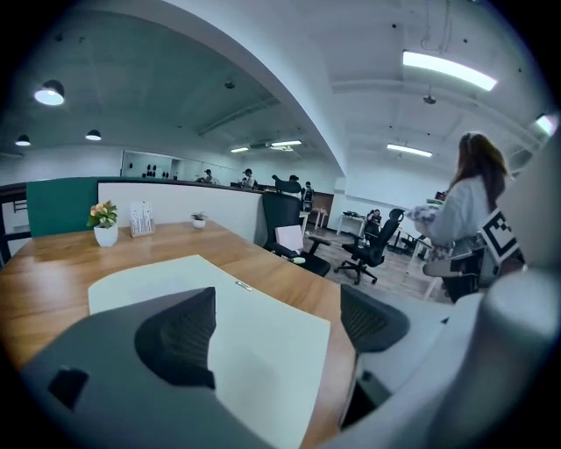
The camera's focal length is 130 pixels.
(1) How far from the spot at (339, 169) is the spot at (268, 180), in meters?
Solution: It comes to 3.06 metres.
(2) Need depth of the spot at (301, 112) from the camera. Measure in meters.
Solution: Estimated at 1.39 metres.
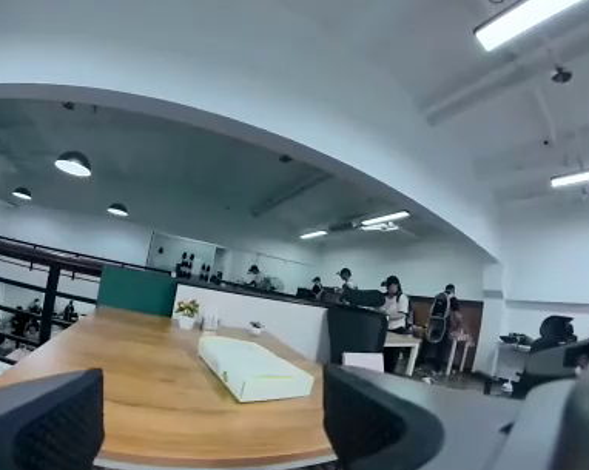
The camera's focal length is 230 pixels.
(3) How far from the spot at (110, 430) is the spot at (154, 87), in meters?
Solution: It comes to 1.80 metres.
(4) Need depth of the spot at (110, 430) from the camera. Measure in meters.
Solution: Estimated at 0.21 metres.
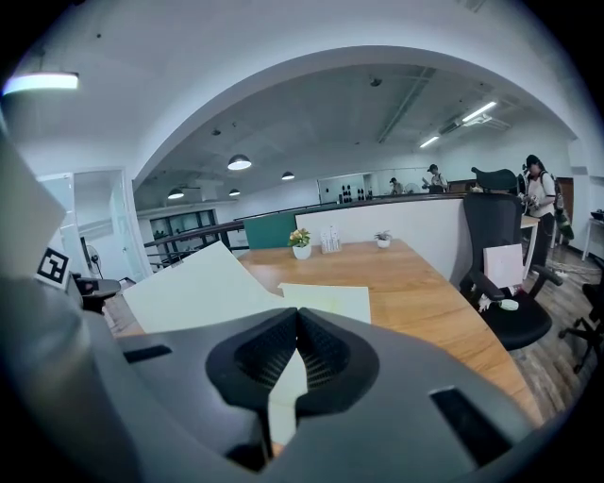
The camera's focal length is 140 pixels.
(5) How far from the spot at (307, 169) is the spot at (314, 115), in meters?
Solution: It comes to 2.35 metres.
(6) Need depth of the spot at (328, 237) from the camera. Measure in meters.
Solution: Estimated at 0.71 metres.
